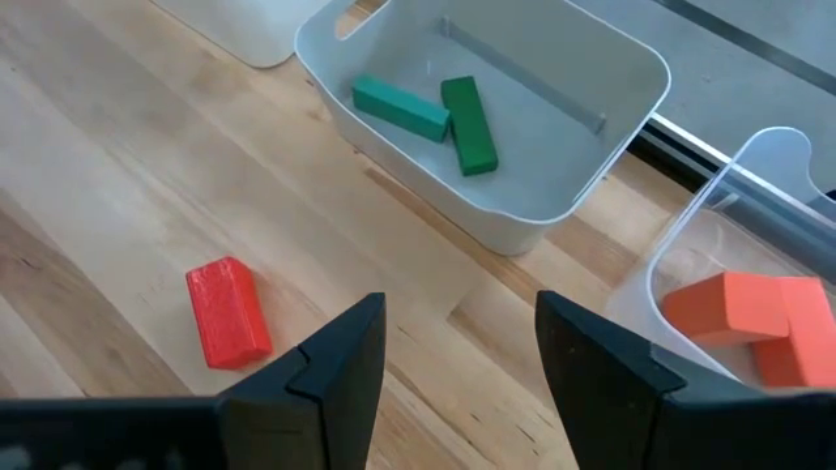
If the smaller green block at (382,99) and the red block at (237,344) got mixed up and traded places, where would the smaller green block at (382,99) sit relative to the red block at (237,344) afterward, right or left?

left

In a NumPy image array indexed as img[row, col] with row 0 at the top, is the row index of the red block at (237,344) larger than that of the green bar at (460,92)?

yes

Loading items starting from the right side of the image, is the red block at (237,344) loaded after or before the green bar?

after

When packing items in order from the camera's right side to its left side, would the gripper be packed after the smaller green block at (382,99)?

no

